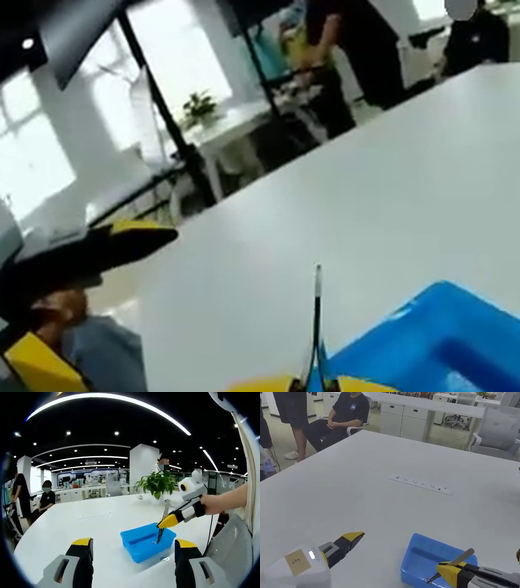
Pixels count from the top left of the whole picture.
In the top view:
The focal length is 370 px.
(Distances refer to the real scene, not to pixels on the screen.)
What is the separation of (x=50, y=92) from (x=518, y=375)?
444.2 centimetres

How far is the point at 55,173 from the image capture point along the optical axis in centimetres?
371.0

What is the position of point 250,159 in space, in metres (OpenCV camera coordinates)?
(-0.078, -0.287, 2.901)

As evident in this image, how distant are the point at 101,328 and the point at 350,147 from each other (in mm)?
758

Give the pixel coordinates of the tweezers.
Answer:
(317, 344)

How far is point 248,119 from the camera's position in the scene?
208.9 cm

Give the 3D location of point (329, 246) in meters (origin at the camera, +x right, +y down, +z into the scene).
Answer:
(0.084, 0.061, 0.435)

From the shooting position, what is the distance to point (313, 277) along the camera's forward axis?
1.285 feet

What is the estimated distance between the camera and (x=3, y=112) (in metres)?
3.393

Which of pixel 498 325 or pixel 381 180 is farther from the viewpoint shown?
pixel 381 180

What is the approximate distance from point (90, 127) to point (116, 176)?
646 millimetres

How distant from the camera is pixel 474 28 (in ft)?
4.968

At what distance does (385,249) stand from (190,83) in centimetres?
402.7

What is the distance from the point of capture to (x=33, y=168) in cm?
361.4

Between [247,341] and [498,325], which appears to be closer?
[498,325]

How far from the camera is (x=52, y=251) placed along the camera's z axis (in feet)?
0.748

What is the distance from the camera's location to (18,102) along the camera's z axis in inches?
135.22

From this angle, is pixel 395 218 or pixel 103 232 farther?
pixel 395 218
